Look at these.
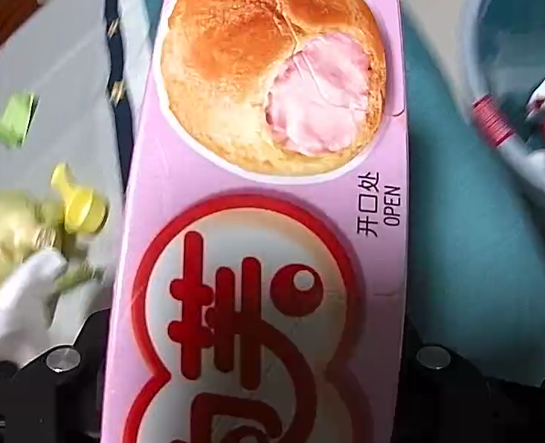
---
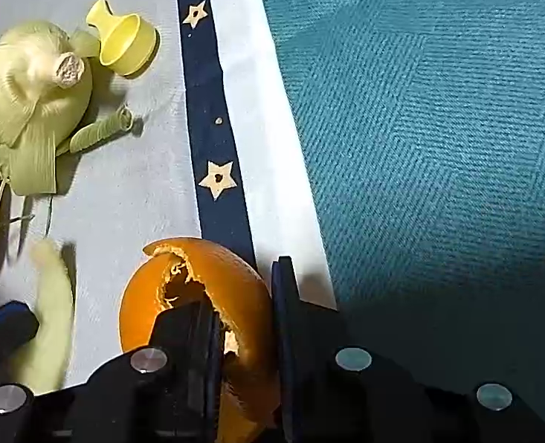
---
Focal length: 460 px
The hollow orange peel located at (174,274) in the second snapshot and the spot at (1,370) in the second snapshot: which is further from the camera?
Looks like the spot at (1,370) in the second snapshot.
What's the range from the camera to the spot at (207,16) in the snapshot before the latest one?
The camera is 73 mm from the spot at (207,16) in the snapshot before the latest one.
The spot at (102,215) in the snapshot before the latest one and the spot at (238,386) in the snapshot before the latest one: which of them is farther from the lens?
I'd go with the spot at (102,215) in the snapshot before the latest one.
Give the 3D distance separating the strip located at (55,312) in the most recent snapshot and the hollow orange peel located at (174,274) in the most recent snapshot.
Approximately 133 mm.
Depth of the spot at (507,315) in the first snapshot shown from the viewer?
Roughly 162 mm from the viewpoint.
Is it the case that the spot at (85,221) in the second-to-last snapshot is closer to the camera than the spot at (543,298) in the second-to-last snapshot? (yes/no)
No.
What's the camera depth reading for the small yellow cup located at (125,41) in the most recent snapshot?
The depth is 205 mm.
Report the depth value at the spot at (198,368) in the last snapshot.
I'd say 81 mm.
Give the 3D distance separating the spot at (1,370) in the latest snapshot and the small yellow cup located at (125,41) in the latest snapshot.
Estimated: 198 mm.
